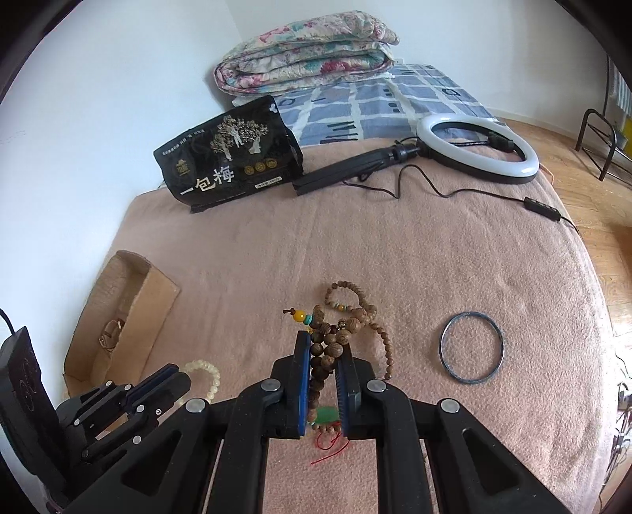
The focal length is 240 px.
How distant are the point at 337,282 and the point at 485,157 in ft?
0.99

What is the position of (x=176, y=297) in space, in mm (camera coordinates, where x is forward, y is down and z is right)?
(308, 33, -204)

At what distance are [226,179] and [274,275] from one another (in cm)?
20.6

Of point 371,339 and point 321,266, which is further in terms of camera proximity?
point 321,266

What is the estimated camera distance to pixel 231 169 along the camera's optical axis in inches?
13.87

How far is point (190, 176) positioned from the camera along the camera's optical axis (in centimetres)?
35.2

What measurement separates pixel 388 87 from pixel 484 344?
843 millimetres

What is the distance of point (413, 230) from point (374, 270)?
75 millimetres

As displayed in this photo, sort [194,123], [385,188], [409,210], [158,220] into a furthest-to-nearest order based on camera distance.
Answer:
[194,123] > [158,220] > [385,188] > [409,210]

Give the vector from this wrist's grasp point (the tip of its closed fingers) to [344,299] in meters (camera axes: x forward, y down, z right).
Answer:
(0.119, -0.011, 0.026)

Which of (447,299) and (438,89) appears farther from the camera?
(438,89)

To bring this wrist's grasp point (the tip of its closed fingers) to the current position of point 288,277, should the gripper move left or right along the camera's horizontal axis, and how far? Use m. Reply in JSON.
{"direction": "left", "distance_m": 0.035}

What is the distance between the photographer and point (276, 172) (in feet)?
1.17

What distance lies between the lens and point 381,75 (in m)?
0.71

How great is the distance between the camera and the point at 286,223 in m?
0.33

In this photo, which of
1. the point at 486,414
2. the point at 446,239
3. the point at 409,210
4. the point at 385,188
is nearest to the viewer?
the point at 486,414

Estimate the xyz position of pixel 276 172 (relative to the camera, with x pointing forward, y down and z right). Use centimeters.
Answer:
(35.7, -16.2, -6.5)

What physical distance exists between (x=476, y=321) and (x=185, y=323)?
1.112ft

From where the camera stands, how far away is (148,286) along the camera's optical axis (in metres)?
0.26

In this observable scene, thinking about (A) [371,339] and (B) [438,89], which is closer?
(A) [371,339]

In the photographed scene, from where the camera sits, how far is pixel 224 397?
8.55 inches

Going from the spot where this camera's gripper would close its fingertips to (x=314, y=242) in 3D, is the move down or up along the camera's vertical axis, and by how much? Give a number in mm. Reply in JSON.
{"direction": "up", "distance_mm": 77}

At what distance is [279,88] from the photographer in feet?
2.53

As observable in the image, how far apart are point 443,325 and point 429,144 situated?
0.30m

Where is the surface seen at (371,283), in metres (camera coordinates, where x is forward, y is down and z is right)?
(0.250, 0.009, 0.056)

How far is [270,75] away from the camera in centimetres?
72.0

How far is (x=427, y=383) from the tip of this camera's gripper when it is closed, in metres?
0.12
